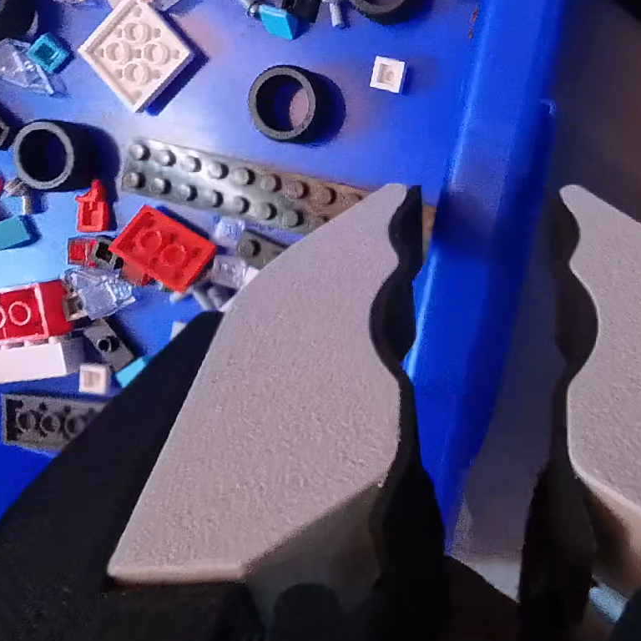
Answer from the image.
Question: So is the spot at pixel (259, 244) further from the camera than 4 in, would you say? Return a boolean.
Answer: True

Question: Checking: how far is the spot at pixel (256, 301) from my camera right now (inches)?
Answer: About 4.0 in.

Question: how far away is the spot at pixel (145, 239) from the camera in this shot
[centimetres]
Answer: About 20.6 cm.

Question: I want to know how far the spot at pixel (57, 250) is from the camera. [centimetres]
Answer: About 22.5 cm.

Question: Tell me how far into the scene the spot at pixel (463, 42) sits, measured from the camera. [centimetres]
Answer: About 16.6 cm.

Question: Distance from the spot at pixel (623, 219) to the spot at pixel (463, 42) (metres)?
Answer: About 0.085 m.

